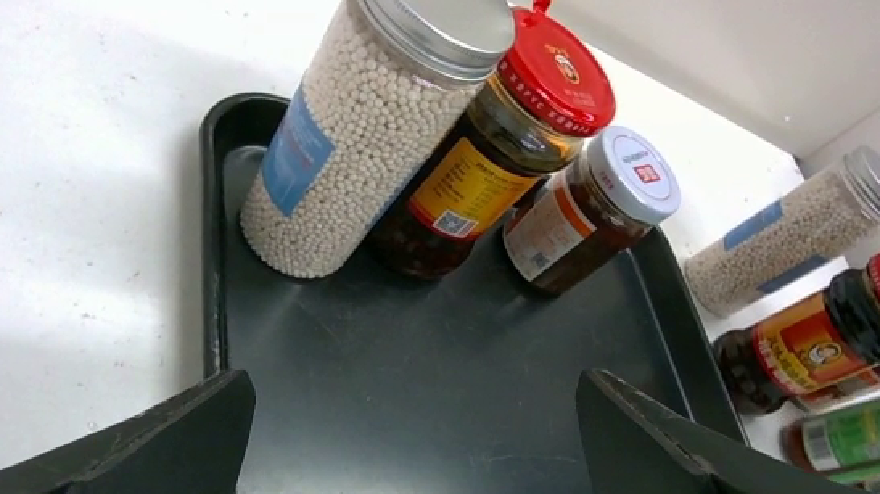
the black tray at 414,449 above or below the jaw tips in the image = below
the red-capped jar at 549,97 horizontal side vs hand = right
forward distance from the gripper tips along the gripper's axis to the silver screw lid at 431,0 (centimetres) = 12.6
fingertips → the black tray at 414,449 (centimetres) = 15.5
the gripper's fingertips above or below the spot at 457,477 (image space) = above
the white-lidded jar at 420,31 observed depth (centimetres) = 19.8
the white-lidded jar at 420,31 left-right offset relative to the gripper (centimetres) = 0.1 right
